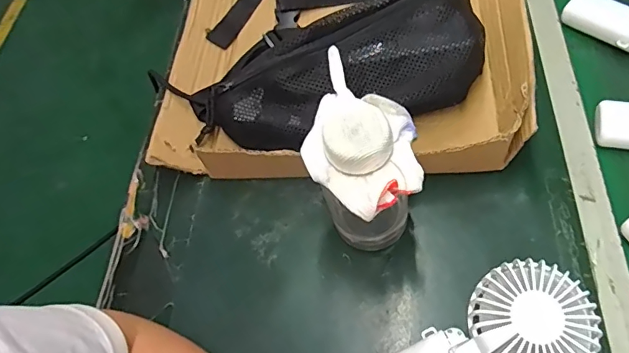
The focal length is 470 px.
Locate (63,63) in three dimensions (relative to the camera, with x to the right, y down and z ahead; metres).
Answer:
(-0.764, -0.351, 1.503)

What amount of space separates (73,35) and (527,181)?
1.547 metres

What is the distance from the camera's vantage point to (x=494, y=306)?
32.4cm

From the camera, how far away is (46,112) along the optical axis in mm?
1434

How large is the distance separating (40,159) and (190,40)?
1074 mm

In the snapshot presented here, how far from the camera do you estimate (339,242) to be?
0.407 m

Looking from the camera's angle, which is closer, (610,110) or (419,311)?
(419,311)

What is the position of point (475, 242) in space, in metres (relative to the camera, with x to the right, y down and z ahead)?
(0.137, 0.055, 0.389)

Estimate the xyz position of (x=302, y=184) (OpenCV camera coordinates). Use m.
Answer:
(-0.010, 0.007, 0.444)

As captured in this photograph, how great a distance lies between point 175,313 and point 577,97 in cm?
42.1

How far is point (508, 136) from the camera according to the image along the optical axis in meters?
0.363

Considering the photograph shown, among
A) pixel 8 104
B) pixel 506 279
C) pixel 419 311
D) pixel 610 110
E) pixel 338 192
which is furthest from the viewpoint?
pixel 8 104

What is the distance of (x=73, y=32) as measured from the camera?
1.543 meters

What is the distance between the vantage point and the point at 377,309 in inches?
14.88

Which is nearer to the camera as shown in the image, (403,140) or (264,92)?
(403,140)

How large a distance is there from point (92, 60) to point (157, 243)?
1.274 m

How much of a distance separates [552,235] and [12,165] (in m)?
1.437

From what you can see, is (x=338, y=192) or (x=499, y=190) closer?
(x=338, y=192)

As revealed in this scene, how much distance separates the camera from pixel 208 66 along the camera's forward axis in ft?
1.671

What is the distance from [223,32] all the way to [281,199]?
0.723ft

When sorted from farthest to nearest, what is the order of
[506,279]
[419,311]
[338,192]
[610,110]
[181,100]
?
[181,100] > [610,110] > [419,311] > [506,279] > [338,192]

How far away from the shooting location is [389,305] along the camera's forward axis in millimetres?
377

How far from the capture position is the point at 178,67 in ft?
1.629
